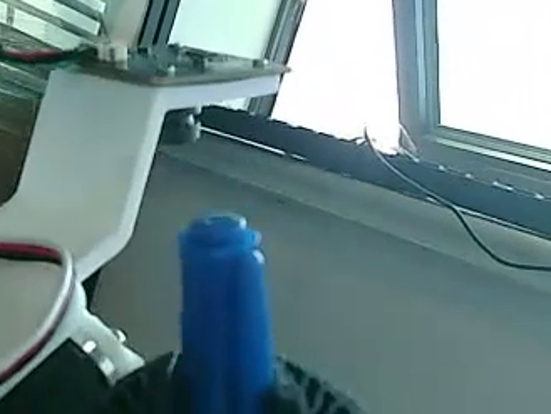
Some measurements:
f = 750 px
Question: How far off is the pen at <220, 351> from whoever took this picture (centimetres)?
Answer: 11.7 cm

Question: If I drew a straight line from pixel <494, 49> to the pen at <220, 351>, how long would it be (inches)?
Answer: 34.6 in

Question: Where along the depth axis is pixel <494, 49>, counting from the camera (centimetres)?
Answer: 92.5 cm

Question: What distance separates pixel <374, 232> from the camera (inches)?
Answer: 21.7 in

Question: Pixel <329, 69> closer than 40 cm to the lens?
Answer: Nope

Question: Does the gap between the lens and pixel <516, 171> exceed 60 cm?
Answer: Yep

